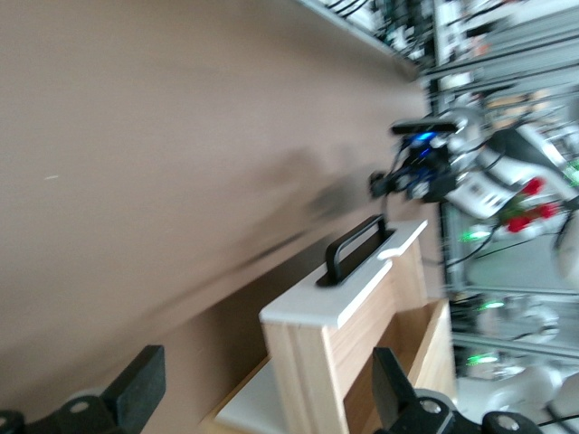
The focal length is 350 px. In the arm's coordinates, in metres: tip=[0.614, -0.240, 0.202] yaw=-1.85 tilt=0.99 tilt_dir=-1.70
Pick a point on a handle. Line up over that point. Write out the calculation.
Handle: at (336, 276)
Where the gripper would land: (63, 307)
Offset right in the image ~ 0.190 m
Offset up in the image ~ 0.013 m
Image right, in the arm's axes = (cos(yaw), sin(yaw)) = (cos(-1.85), sin(-1.85)) = (-0.276, -0.961)
Image up, in the arm's axes = (-sin(yaw), cos(yaw)) = (0.961, -0.276)
Move = offset right * image right + offset up * image up = 0.190 * (-0.276, -0.961) + 0.013 * (0.961, -0.276) = (-0.040, -0.186) m
Target = tip + move = (0.614, -0.240) + (-0.040, -0.186) = (0.574, -0.426) m
Length of the move = sqrt((-0.040)**2 + (-0.186)**2) = 0.190 m
Lined up to begin with (within 0.02 m)? 0.190 >= 0.02, so no
